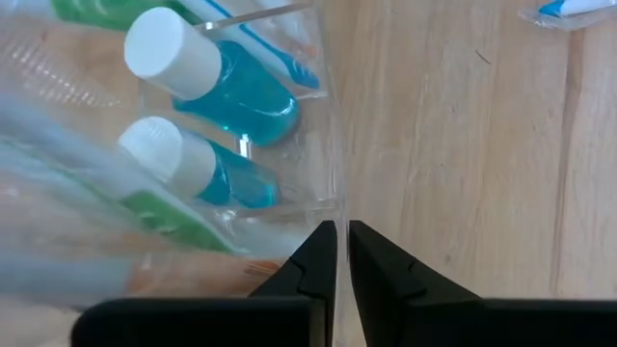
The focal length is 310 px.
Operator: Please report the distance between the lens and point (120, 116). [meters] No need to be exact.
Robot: About 0.19 m
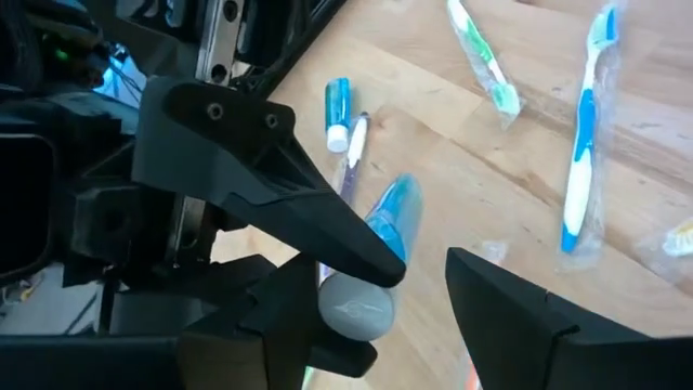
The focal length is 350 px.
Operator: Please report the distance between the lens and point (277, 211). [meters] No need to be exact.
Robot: About 0.09 m
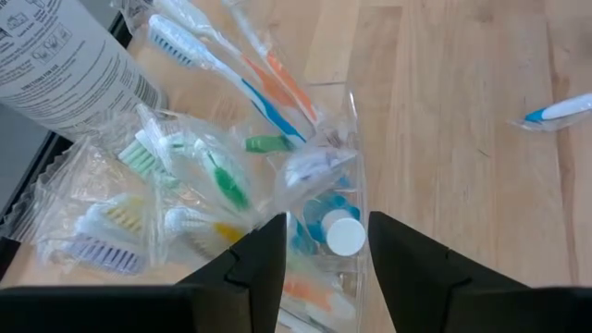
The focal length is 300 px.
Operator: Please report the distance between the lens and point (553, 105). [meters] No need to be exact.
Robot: About 0.25 m
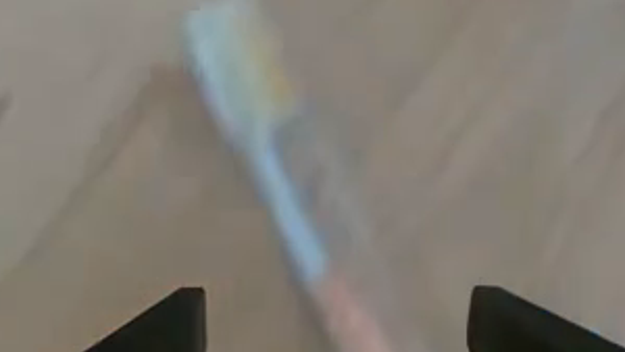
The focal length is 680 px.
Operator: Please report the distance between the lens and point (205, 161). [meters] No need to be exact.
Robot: About 0.15 m
